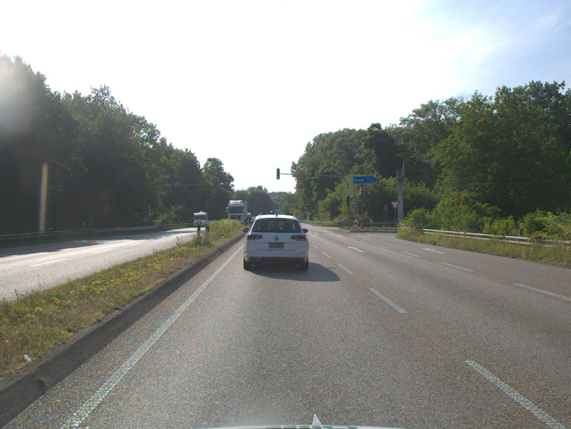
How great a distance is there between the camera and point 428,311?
934 centimetres

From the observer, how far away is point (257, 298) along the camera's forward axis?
33.9 feet

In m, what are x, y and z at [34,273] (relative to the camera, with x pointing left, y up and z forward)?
(6.50, -1.45, 14.88)

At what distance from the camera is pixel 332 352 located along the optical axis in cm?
647

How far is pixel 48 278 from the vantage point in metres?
13.1

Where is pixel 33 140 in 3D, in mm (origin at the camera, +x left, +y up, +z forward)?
(18268, 5104, 41490)

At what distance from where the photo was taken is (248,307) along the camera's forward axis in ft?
31.3

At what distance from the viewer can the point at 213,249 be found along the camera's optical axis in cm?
2208

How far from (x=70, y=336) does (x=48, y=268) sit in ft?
35.7

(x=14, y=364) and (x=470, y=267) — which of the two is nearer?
(x=14, y=364)

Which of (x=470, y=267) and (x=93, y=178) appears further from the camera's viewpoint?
(x=93, y=178)

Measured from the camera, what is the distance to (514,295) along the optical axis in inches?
457

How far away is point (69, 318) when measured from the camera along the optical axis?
7.22 m

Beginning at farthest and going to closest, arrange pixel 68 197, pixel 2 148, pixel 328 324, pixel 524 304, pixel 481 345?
pixel 68 197 → pixel 2 148 → pixel 524 304 → pixel 328 324 → pixel 481 345

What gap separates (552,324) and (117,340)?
19.9ft

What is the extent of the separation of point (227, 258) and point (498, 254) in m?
11.5

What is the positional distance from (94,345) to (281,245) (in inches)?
331

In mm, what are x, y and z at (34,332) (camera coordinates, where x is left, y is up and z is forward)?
(2679, -1202, 6144)

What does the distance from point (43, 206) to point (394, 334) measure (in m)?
55.3

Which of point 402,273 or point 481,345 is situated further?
point 402,273

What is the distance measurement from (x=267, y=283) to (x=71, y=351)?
23.8 feet

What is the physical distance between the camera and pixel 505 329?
8.01 metres

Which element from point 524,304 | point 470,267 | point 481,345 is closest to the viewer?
point 481,345
